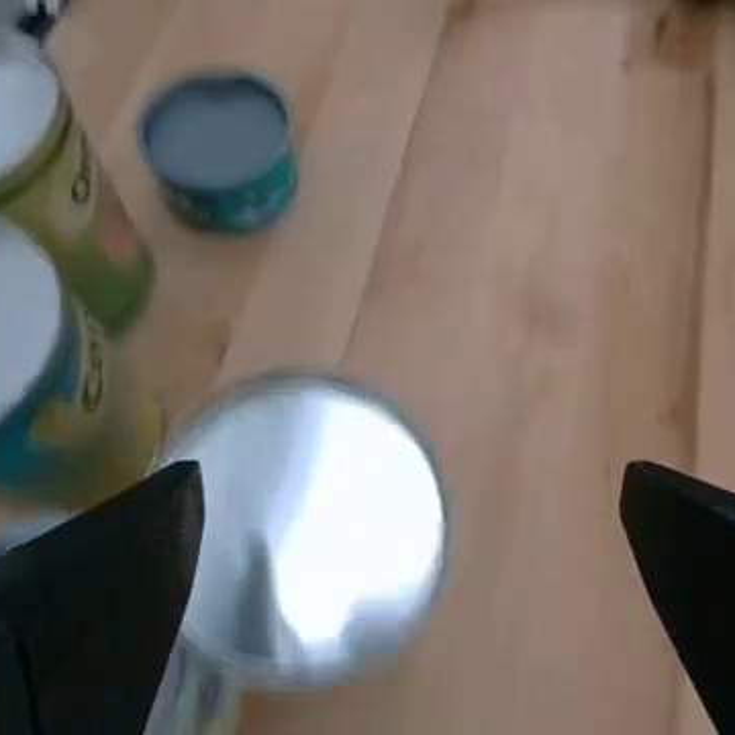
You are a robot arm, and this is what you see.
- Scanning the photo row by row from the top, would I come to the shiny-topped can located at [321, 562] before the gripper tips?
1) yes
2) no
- 2
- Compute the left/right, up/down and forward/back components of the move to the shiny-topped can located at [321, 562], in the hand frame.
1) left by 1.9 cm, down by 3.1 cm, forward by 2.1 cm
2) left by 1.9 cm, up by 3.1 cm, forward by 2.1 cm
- 1
